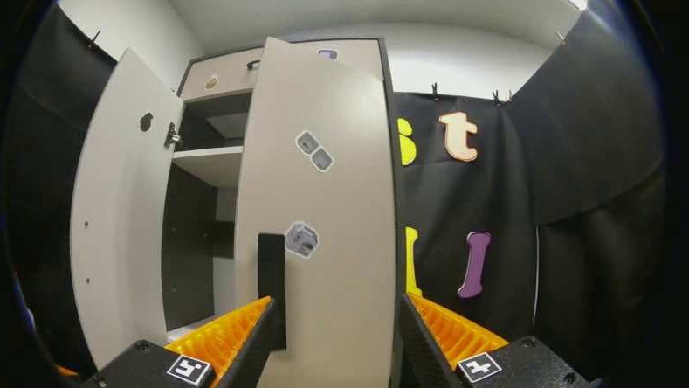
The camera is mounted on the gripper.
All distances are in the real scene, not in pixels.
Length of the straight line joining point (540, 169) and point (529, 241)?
about 36.3 cm
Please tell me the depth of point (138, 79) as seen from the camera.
about 34.5 cm
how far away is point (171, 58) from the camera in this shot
about 125.4 cm
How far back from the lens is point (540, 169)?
about 91.2 cm
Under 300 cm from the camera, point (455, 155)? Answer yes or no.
yes
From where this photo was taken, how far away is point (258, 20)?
about 152.5 cm
